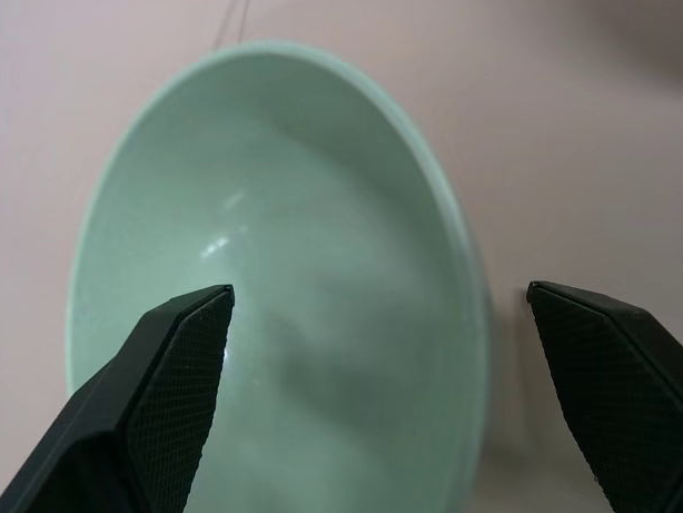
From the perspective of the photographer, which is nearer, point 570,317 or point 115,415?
point 115,415

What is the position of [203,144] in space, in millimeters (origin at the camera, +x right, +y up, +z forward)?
(-46, 37, 146)

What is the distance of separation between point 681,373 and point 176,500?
0.261ft

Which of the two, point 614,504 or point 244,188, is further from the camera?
point 244,188

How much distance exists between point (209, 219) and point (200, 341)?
0.283ft

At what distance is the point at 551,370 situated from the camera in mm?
91

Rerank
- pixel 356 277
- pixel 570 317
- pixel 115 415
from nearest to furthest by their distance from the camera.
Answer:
pixel 115 415
pixel 570 317
pixel 356 277

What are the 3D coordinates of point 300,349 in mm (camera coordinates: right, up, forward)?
(-13, -31, 145)

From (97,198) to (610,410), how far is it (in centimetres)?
15.2

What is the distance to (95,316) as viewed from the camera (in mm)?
150

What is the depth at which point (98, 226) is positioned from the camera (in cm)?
14.7

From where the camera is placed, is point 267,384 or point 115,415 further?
point 267,384

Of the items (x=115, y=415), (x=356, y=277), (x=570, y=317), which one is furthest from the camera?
(x=356, y=277)

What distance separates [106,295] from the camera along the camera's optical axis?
15.1 cm

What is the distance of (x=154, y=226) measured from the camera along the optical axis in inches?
6.08

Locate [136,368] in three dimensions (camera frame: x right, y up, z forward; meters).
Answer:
(-0.030, -0.017, 0.064)

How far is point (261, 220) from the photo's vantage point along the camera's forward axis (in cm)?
15.6

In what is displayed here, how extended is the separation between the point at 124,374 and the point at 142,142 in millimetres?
101

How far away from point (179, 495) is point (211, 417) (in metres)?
0.018

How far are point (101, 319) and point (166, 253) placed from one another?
0.103 ft

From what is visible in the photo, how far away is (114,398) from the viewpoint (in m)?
0.059

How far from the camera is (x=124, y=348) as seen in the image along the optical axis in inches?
2.75

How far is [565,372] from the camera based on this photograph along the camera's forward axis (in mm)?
86
